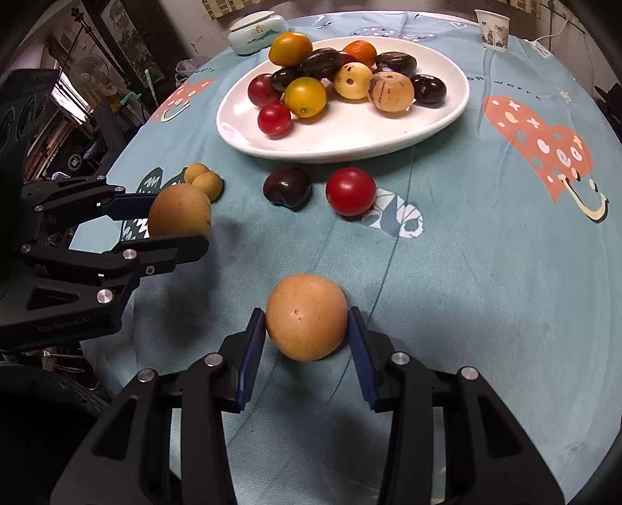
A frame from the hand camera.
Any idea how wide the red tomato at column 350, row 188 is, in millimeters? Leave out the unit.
30

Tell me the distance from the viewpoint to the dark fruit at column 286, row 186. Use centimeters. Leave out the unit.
15

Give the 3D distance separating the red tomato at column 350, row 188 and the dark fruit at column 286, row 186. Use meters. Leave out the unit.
0.04

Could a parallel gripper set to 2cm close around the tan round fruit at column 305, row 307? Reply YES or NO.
NO

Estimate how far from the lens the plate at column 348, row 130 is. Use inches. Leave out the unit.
7

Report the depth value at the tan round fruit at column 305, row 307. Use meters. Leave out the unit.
0.11

